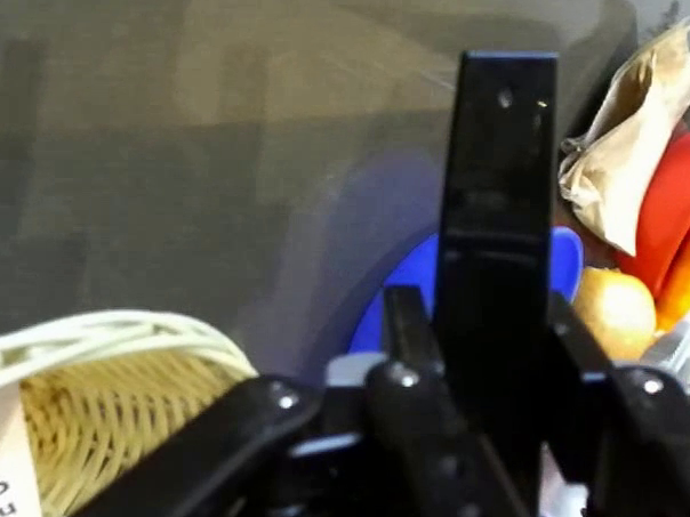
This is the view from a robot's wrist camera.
**Of the point at (191, 312) and the point at (670, 37), is the latter farther from the camera? (Y/N)**
Y.

**Relative to the camera, is the point at (660, 454) farther off than the point at (650, 300)? (Y/N)**
N.

**i need the depth for the point at (125, 132)
No need to be exact.**
~8 inches.

**Does the point at (466, 245) appear closer to the camera than the point at (359, 305) in this picture? (Y/N)**
Y.

